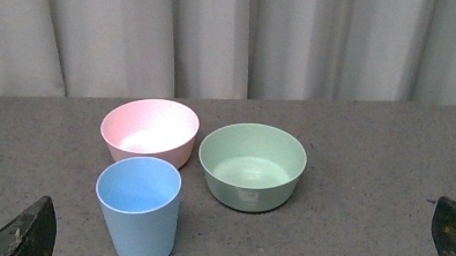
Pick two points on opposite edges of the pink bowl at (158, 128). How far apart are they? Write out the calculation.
Real span ~ 11.6 cm
Edge pixels: (100, 126), (194, 135)
Span in the image = sqrt((194 - 100)**2 + (135 - 126)**2) = 94 px
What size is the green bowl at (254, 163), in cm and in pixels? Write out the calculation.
Real span ~ 11.2 cm
Edge pixels: (203, 167), (304, 167)
Span in the image = 304 - 203 = 101 px
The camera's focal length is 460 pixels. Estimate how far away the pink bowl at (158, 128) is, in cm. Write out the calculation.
Depth = focal length * real span / span in the image = 460 * 11.6 / 94 = 56.8 cm
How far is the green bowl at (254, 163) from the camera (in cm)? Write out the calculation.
Depth = focal length * real span / span in the image = 460 * 11.2 / 101 = 51.0 cm
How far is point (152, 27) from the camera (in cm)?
65.4
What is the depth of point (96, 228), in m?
0.475
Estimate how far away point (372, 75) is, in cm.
71.8
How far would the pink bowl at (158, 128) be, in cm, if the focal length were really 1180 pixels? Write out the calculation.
Depth = focal length * real span / span in the image = 1180 * 11.6 / 94 = 145.6 cm
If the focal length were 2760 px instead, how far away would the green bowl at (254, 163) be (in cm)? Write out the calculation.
Depth = focal length * real span / span in the image = 2760 * 11.2 / 101 = 306.1 cm
